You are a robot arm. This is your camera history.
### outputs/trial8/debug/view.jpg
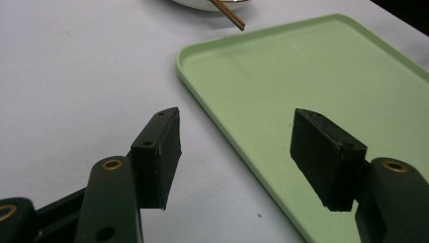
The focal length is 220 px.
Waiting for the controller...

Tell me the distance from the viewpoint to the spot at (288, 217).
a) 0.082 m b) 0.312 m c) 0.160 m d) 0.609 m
c)
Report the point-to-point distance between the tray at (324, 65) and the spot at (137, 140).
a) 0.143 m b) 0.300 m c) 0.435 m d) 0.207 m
b)
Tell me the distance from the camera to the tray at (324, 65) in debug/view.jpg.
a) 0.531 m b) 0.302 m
b)
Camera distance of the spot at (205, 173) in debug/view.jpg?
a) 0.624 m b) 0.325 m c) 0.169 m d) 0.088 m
c)
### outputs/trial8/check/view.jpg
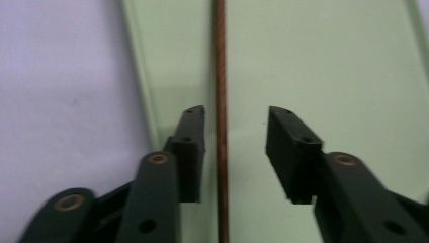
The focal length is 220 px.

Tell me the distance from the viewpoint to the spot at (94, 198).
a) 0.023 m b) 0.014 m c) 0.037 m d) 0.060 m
d)
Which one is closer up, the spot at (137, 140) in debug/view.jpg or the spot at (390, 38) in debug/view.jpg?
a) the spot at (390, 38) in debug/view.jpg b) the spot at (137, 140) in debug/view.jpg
b)
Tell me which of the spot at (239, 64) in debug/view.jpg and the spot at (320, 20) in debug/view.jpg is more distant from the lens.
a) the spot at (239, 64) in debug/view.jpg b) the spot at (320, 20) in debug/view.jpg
b)
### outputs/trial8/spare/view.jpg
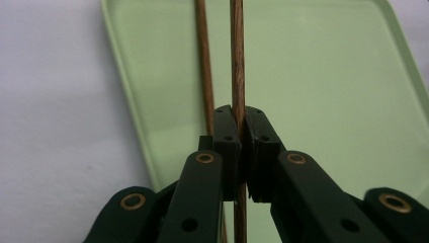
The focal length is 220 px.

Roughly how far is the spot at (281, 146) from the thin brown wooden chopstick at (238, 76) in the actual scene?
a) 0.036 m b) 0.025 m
a)
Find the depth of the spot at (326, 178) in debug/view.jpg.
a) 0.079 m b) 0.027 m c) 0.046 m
a)
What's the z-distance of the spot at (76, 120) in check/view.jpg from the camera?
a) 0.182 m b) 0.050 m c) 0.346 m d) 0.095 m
d)
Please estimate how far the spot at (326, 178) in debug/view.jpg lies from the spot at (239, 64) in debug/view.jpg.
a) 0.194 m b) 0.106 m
a)
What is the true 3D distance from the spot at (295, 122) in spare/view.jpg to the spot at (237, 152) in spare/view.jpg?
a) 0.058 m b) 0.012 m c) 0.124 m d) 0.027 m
c)
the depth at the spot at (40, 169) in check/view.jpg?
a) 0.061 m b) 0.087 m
b)
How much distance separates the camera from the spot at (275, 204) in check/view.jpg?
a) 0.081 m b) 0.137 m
b)
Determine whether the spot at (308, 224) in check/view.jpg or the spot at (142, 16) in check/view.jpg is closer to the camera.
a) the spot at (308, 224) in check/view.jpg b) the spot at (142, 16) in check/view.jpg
b)
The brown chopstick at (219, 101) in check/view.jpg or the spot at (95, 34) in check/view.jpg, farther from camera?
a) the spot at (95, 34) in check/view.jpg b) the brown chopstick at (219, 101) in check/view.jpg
b)
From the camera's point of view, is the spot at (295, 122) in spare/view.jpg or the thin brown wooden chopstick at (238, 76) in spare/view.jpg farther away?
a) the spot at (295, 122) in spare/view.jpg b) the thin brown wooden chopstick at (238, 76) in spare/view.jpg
a)
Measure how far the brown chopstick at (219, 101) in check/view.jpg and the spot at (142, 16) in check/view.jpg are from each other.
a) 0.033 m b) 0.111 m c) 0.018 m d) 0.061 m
d)
